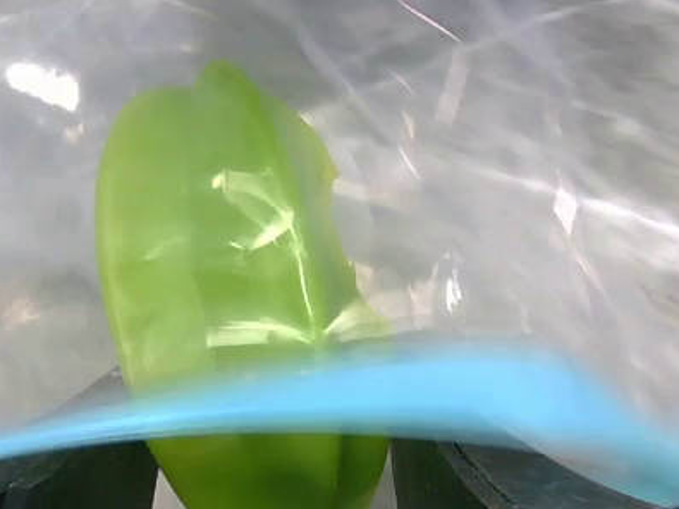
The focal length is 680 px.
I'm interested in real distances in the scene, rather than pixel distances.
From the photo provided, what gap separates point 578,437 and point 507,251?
0.06 metres

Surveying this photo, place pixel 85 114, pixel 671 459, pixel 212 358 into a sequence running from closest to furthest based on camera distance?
pixel 212 358
pixel 671 459
pixel 85 114

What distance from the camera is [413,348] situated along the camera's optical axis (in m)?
0.19

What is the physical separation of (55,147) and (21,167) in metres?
0.01

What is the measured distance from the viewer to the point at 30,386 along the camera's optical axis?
0.18 metres

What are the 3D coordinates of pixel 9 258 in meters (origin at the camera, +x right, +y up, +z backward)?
(-0.097, -0.001, -0.194)

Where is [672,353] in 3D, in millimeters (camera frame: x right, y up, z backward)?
(93, -28, -192)

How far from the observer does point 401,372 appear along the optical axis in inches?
7.34

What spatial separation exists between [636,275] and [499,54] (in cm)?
7.8

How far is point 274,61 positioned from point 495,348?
0.358 ft

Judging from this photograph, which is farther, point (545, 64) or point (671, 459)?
point (545, 64)

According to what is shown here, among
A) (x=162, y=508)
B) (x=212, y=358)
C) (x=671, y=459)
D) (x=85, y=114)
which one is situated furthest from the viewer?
(x=85, y=114)

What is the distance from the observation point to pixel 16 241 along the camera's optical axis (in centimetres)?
19.5

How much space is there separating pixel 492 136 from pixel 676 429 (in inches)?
3.82

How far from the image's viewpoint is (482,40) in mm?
215

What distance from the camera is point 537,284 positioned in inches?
7.71

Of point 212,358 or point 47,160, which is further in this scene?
point 47,160

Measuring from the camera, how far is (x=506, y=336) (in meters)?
0.19

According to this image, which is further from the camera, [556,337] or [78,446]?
[556,337]

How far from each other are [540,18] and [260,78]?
3.52 inches

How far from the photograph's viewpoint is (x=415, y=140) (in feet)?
0.68

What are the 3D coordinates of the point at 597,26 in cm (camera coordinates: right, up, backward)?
(8.0, 7.1, -21.7)

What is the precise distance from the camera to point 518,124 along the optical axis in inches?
8.19
